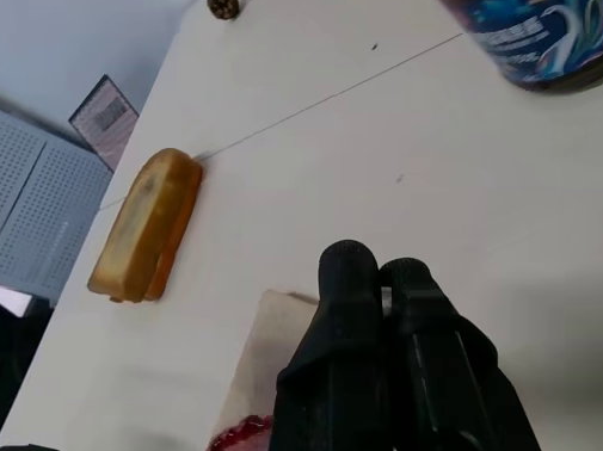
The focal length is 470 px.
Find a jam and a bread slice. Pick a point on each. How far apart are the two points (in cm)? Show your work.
Jam: at (558, 22), depth: about 14.2 cm
Bread slice: at (134, 266), depth: about 37.3 cm
Difference in the image plane: about 24.1 cm
Depth difference = 37.3 - 14.2 = 23.1 cm
Straight-line distance = sqrt(difference in the image plane^2 + depth difference^2) = sqrt(24.1^2 + 23.1^2) = 33.4 cm
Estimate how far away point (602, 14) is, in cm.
14.0
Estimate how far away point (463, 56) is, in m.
0.22
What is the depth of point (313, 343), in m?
0.07
